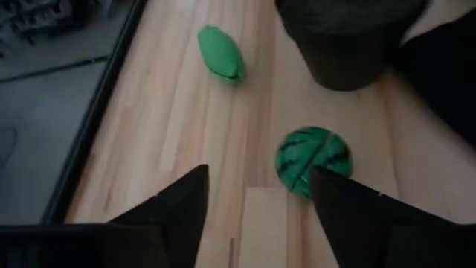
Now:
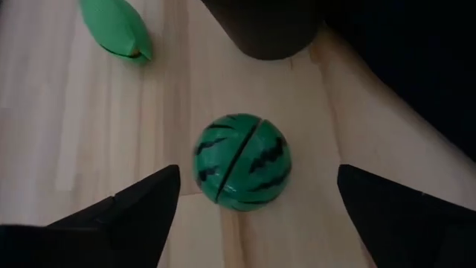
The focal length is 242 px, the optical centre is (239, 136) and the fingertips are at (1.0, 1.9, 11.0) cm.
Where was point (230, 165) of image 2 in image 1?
[308, 161]
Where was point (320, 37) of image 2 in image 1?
[385, 77]
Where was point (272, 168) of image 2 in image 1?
[340, 167]
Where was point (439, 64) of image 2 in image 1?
out of view
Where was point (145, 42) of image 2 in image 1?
[241, 66]
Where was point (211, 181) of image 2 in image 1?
[290, 172]
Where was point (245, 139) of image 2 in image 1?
[320, 144]
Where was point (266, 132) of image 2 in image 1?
[336, 141]
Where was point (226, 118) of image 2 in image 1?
[306, 127]
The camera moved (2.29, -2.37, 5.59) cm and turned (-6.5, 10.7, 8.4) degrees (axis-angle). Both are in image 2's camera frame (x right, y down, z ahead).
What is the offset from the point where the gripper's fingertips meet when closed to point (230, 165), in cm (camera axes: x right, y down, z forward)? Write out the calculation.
Same point in image 1: (308, 161)
Lens distortion: small
With the camera's turn undone = (308, 161) rotated by (6.5, -10.7, -8.4) degrees = (262, 126)
Disparity in y = 126 − 165 = -39 px
Pixels from centre = 126 − 136 = -10 px
Depth = (focal length × move down − pixels from centre × move ahead) / disparity = (242 × (-2.37) − (-10) × 5.59) / (-39) = (-573.54 − (-55.9)) / (-39) = -517.64 / (-39) = 13.3 cm
Right of the camera = (x − centre x) × depth / focal length = (230 − 239) × 13.3 / 242 = -0.5 cm
Down from the camera = (y − centre y) × depth / focal length = (165 − 136) × 13.3 / 242 = 1.6 cm
Offset = (right, down, depth) − fingertips = (-0.5, 1.6, 13.3) − (1.0, 1.9, 11.0) = (-1.5, -0.3, 2.3) cm
Between the fingers? no
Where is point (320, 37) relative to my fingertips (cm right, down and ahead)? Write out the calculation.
Same point in image 1: (385, 77)
Lens distortion: small
With the camera's turn undone = (385, 77) rotated by (6.5, -10.7, -8.4) degrees = (322, 37)
Disparity in x = 322 − 320 = 2 px, too small to triangulate
Depth ≈ 21.0 cm
Right of the camera = (x − centre x) × depth / focal length = (320 − 239) × 21.0 / 242 = 7.0 cm
Down from the camera = (y − centre y) × depth / focal length = (37 − 136) × 21.0 / 242 = -8.6 cm
Offset = (right, down, depth) − fingertips = (7.0, -8.6, 21.0) − (1.0, 1.9, 11.0) = (6.0, -10.5, 10.0) cm
Between the fingers? no
